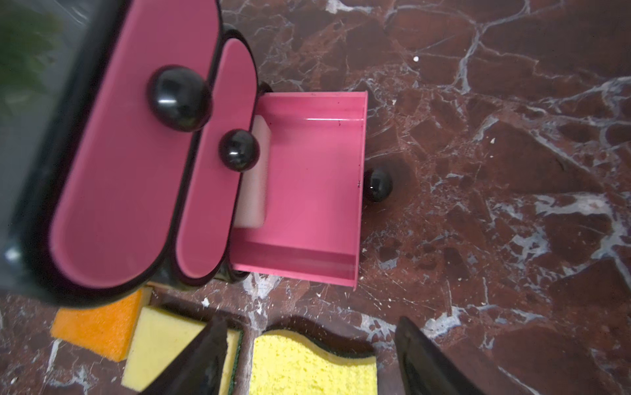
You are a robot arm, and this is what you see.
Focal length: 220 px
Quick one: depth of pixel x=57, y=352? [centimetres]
28.2 centimetres
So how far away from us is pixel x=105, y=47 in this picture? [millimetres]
95 millimetres
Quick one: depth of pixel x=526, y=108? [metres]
0.216 metres
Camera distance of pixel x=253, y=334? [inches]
9.0 inches
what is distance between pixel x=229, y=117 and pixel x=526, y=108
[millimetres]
280 millimetres
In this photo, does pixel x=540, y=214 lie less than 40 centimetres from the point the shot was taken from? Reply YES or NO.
YES
